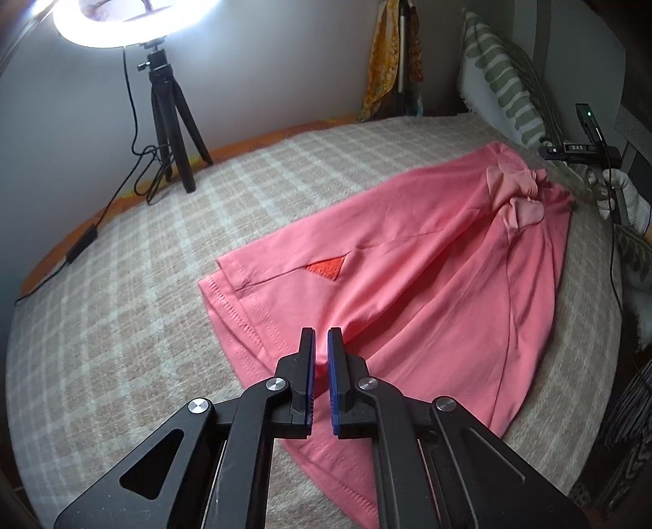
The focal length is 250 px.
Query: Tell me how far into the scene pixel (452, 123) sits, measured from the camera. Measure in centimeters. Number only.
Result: 49.1
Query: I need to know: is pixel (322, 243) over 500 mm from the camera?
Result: no
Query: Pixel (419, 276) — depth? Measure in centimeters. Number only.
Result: 18.7
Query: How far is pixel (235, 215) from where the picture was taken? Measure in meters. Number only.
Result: 0.251
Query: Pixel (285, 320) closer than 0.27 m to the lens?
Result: yes
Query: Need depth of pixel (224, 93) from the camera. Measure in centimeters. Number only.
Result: 30.9
